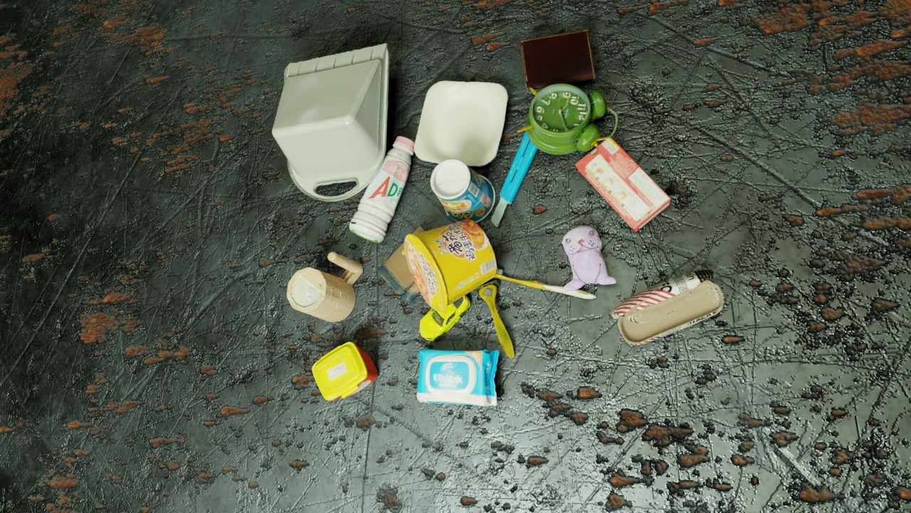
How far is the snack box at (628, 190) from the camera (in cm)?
107.6
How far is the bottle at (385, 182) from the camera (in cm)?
119.9
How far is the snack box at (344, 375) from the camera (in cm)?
112.6
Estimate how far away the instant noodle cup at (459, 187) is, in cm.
112.3
